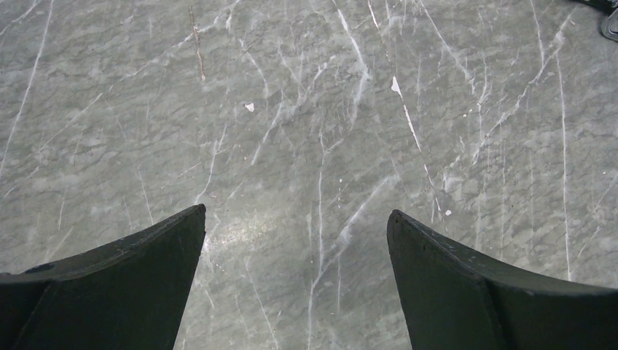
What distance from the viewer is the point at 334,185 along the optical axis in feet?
1.17

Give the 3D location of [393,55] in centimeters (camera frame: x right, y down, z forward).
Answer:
(10.7, -15.2, 39.2)

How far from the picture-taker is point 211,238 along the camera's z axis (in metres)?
0.34

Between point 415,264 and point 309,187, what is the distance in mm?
248

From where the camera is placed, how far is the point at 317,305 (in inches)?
13.10

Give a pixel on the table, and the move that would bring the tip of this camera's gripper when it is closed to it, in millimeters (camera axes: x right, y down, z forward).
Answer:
[305,109], offset (3, -97, 224)

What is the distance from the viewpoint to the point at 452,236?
353 millimetres

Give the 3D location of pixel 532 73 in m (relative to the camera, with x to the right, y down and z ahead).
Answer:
(0.285, -0.132, 0.395)

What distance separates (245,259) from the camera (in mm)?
338

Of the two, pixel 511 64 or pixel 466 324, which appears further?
pixel 511 64

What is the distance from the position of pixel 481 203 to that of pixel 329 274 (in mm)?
193

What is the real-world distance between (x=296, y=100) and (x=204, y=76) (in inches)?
4.49

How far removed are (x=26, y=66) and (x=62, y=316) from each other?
17.60 inches

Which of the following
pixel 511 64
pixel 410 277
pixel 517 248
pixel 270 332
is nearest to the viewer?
pixel 410 277

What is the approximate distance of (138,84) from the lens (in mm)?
370

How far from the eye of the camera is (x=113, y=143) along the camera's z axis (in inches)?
14.01

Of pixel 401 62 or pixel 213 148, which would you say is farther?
pixel 401 62

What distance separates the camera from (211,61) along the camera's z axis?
0.38 meters
